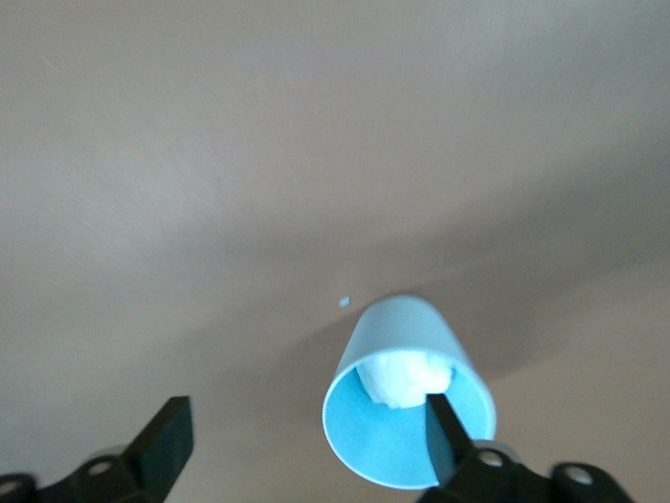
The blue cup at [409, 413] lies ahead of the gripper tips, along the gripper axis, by 5.5 centimeters.
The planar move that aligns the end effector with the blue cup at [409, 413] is 5.1 centimeters to the right and 3.5 centimeters down.
